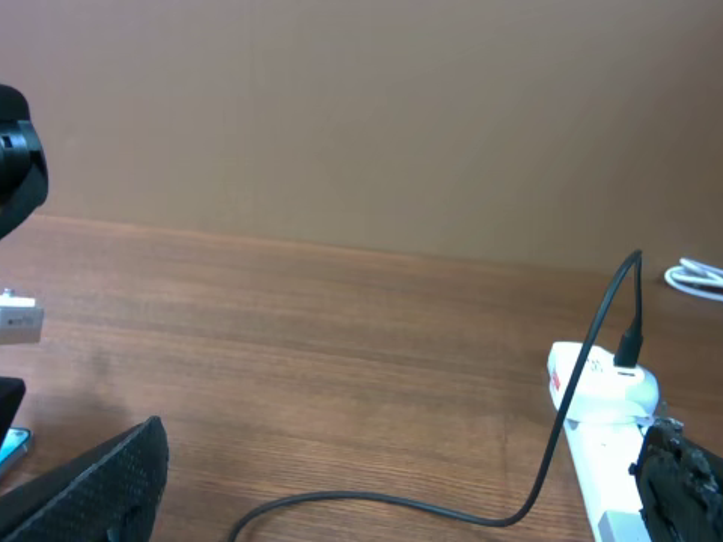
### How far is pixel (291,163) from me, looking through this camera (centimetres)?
61.1

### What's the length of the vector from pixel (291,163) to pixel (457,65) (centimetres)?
22.8

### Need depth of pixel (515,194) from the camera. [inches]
23.3

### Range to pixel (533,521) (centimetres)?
28.8

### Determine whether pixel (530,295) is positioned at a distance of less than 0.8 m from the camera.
yep

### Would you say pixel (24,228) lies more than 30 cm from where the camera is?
yep

